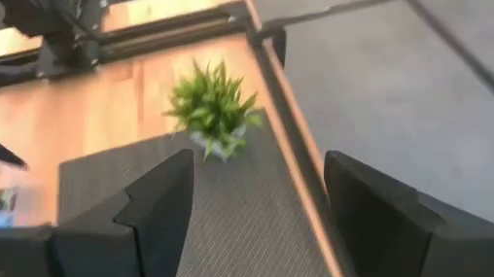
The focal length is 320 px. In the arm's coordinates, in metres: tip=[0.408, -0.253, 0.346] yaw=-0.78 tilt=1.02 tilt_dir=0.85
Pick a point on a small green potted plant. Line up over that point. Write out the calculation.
Small green potted plant: at (210, 112)
Going straight down, the gripper lands: below the image
Gap right in the image ≈ -0.058 m
Gap up in the image ≈ 0.214 m
Image right, in the arm's axes = (cos(yaw), sin(yaw)) = (cos(-0.78), sin(-0.78)) = (0.711, -0.703)
Image up, in the arm's axes = (-sin(yaw), cos(yaw)) = (0.703, 0.711)
Move = gap right × image right + gap up × image up = -0.058 × (0.711, -0.703) + 0.214 × (0.703, 0.711) = (0.109, 0.193) m
Target = tip + move = (0.408, -0.253) + (0.109, 0.193) = (0.517, -0.060) m
Distance to move = √(0.109² + 0.193²) = 0.222 m
Lined up to begin with (within 0.02 m)? 0.222 ≥ 0.02, so no
